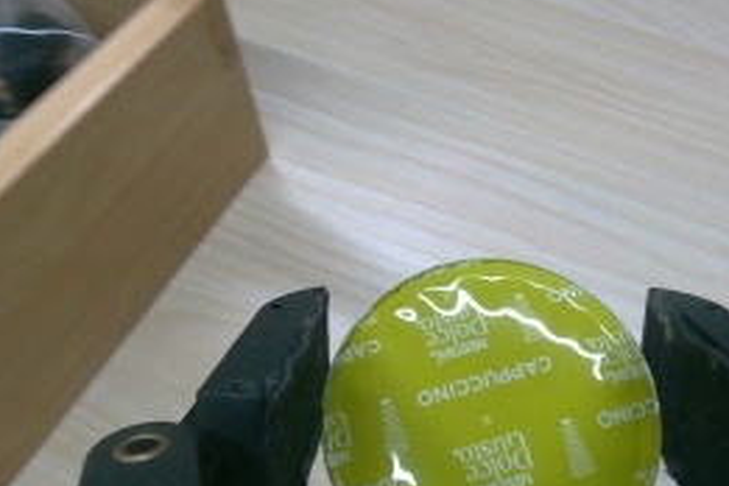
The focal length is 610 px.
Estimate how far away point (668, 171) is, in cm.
24.3
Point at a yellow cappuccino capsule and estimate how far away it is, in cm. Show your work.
Position in the image: (492, 442)
Opposite edges: (325, 428), (660, 428)
Size in pixels = 660 - 325 = 335 px
True size: about 4.6 cm
Depth = focal length * true size / size in pixels = 610 * 4.6 / 335 = 8.4 cm
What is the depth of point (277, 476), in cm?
7.1
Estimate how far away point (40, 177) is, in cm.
14.5
